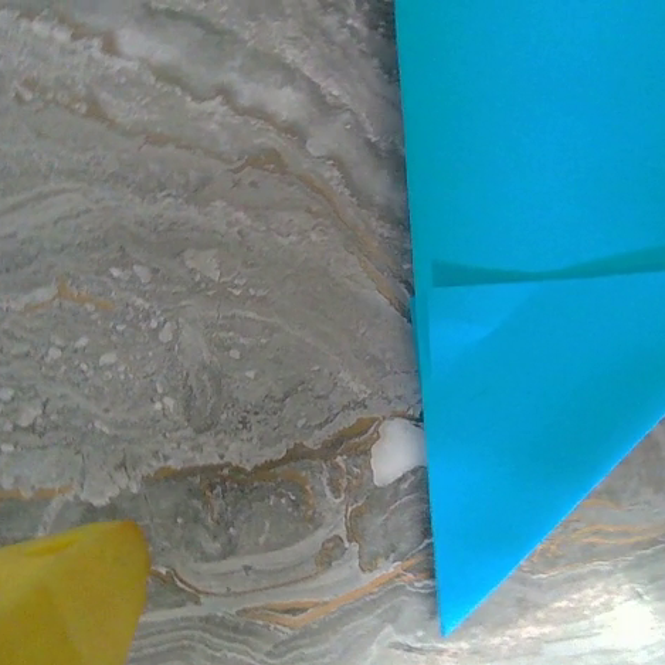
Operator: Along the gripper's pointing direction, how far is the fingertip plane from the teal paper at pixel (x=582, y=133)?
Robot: 8.6 centimeters
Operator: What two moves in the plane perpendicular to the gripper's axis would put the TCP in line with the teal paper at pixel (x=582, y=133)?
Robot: Right by 4.2 centimeters, up by 5.8 centimeters
